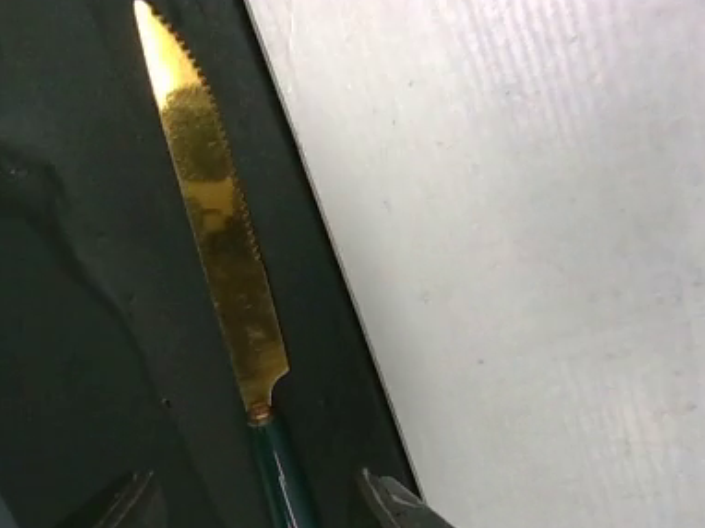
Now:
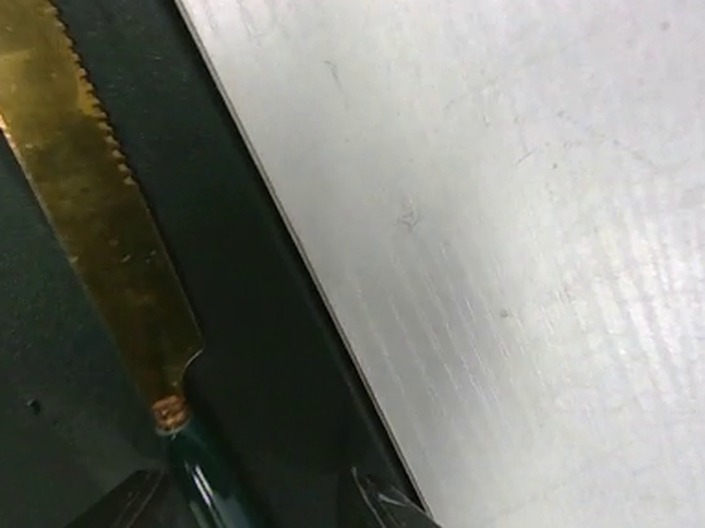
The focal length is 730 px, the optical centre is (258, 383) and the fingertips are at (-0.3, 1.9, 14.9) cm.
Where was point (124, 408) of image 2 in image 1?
[230, 406]
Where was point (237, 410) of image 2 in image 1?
[303, 416]
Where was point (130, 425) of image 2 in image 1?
[232, 418]
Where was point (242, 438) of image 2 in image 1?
[304, 437]
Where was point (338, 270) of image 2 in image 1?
[379, 327]
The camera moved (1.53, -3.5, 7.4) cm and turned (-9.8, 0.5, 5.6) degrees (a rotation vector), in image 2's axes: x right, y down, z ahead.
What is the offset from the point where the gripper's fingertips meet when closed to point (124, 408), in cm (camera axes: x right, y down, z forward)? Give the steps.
Match in image 1: (230, 406)
Lens distortion: small
Corrected for the turn = (230, 406) rotated by (9.8, -0.5, -5.6) degrees = (220, 284)
Shift in y = 284 - 408 = -124 px
Pixels from centre = 284 - 383 = -99 px
Depth = (focal length · move down - pixels from centre · move ahead) / shift = (730 · (-3.5) - (-99) · 7.4) / (-124) = (-2555 - (-732.6)) / (-124) = -1822.4 / (-124) = 14.7 cm
Right of the camera = (x - centre x) · depth / focal length = (124 - 258) · 14.7 / 730 = -2.7 cm
Down from the camera = (y - centre y) · depth / focal length = (408 - 383) · 14.7 / 730 = 0.5 cm
From the fingertips = (right, down, depth) - fingertips = (-2.7, 0.5, 14.7) - (-0.3, 1.9, 14.9) = (-2.4, -1.4, -0.2) cm
If I closed now, would that point be between the fingertips? maybe
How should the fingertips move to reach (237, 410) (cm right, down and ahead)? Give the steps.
Match in image 1: (303, 416)
Lens distortion: small
Corrected for the turn = (303, 416) rotated by (9.8, -0.5, -5.6) degrees = (294, 287)
Shift in y = 287 - 410 = -123 px
Pixels from centre = 287 - 383 = -96 px
Depth = (focal length · move down - pixels from centre · move ahead) / shift = (730 · (-3.5) - (-96) · 7.4) / (-123) = (-2555 - (-710.4)) / (-123) = -1844.6 / (-123) = 15.0 cm
Right of the camera = (x - centre x) · depth / focal length = (237 - 258) · 15.0 / 730 = -0.4 cm
Down from the camera = (y - centre y) · depth / focal length = (410 - 383) · 15.0 / 730 = 0.6 cm
From the fingertips = (right, down, depth) - fingertips = (-0.4, 0.6, 15.0) - (-0.3, 1.9, 14.9) = (-0.1, -1.3, 0.1) cm
If I closed now, would that point be between the fingertips? maybe
